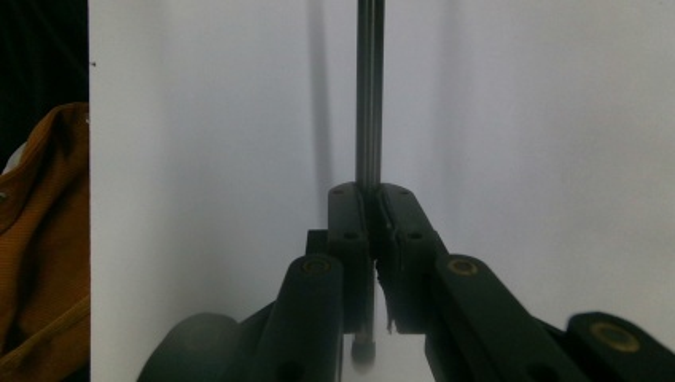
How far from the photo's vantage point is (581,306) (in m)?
0.16

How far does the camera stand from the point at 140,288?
0.536ft

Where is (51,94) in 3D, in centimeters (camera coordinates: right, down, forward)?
(-18.9, -6.3, 22.8)

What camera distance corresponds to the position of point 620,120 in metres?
0.16

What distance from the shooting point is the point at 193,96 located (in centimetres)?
16.3

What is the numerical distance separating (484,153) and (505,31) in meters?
0.06

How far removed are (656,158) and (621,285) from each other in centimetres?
6.2

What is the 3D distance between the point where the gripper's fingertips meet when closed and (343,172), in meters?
0.05

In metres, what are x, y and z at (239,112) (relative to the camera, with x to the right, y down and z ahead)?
(-0.046, -0.037, 0.163)

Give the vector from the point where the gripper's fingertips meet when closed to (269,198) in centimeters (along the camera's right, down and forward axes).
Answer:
(-4.0, -0.3, 5.1)

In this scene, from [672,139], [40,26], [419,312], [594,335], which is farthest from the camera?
[40,26]

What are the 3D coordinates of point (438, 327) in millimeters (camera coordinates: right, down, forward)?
(21, 28, 70)

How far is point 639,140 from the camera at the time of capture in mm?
161

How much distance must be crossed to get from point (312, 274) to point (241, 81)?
12.3 centimetres

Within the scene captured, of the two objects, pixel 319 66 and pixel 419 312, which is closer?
pixel 419 312

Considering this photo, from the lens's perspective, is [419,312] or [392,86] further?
[392,86]

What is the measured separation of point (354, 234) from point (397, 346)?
0.11 metres

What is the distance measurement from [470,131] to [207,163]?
124 mm

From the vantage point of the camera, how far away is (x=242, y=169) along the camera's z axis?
16.3 cm

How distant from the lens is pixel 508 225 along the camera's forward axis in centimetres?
16.2

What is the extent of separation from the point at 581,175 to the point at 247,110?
0.526 ft

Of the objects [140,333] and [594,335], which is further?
[140,333]

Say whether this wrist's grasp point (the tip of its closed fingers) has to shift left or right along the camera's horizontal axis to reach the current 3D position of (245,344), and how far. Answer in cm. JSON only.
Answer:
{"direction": "left", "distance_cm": 2.4}

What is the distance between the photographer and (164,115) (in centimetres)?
16.3

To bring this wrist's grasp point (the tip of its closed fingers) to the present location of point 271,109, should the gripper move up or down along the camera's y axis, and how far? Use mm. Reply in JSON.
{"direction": "up", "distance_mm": 45}

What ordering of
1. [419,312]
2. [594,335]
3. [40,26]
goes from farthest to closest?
1. [40,26]
2. [419,312]
3. [594,335]

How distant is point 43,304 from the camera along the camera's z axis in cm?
21.5
